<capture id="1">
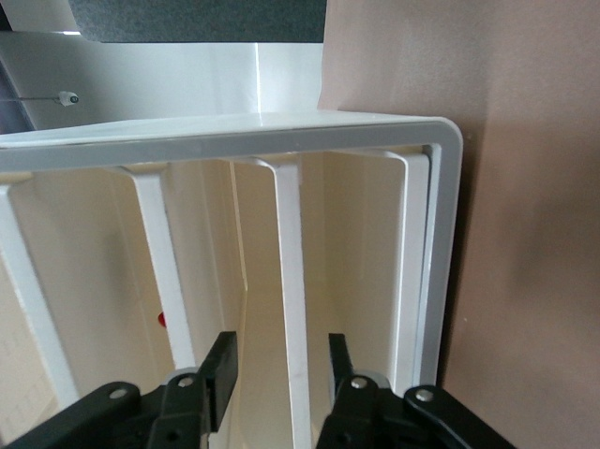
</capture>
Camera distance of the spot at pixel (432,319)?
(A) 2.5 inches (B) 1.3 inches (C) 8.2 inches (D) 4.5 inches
C
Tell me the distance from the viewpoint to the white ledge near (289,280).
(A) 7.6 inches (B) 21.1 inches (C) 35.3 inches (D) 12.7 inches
A
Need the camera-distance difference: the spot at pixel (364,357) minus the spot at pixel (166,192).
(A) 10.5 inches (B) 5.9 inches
B
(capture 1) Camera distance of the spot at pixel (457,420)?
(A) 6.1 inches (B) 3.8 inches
B
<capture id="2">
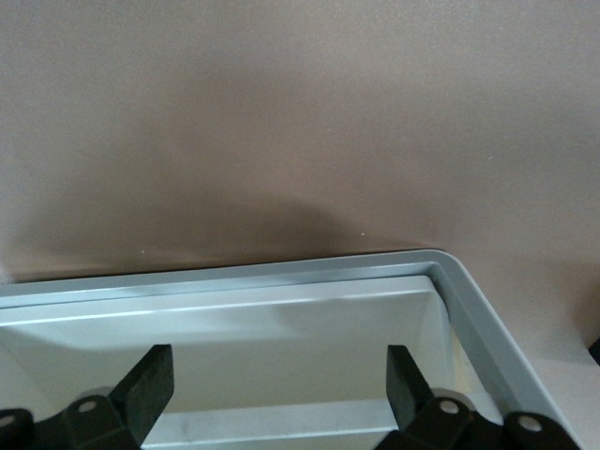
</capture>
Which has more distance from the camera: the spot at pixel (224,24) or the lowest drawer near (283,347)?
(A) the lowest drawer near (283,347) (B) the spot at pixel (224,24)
A
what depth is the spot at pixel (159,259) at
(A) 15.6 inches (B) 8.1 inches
B
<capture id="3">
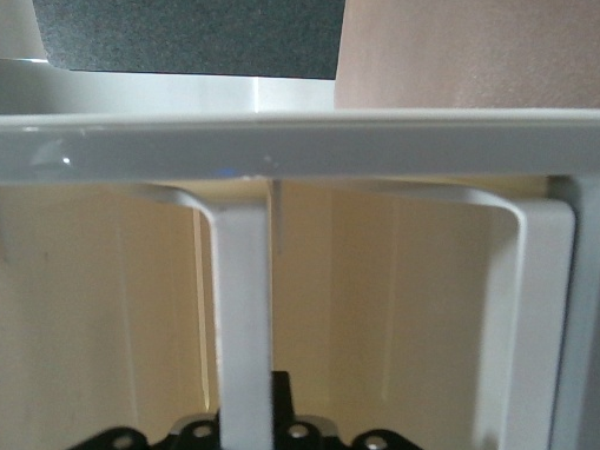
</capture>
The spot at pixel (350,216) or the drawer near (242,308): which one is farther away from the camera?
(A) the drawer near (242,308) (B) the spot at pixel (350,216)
B
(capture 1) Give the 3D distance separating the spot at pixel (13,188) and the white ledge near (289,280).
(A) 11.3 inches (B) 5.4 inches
B
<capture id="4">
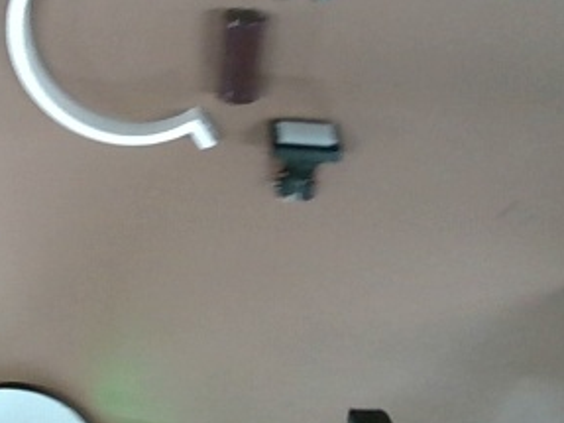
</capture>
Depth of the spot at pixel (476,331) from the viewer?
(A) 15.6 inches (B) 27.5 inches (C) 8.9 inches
B
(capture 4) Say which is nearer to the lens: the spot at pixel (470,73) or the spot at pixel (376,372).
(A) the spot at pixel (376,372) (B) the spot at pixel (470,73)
B
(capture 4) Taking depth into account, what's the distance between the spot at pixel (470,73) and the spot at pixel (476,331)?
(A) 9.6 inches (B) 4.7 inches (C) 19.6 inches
A
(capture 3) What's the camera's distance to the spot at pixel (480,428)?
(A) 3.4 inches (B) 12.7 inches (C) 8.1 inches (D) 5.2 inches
D
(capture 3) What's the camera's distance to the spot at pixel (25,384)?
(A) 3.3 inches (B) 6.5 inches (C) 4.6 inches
C
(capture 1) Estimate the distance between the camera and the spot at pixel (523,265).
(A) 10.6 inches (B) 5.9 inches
B
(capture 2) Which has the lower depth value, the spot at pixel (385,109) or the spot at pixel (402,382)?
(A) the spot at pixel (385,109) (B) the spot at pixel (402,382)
B
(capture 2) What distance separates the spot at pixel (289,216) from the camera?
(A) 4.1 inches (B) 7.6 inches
B
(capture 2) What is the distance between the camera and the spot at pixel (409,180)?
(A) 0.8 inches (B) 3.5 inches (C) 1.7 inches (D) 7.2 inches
D
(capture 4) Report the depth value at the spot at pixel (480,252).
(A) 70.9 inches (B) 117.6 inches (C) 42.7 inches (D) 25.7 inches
D
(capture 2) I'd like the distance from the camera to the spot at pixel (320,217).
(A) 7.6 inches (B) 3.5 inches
A
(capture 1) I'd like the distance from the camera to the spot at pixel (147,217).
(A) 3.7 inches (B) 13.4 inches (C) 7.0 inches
C
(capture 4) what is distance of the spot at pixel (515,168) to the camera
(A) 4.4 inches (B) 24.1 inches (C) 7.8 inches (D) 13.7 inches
B
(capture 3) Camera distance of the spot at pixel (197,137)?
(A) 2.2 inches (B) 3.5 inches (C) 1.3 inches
B
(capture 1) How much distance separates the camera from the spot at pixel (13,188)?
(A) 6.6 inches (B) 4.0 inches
A
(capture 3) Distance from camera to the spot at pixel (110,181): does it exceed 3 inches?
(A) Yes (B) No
A
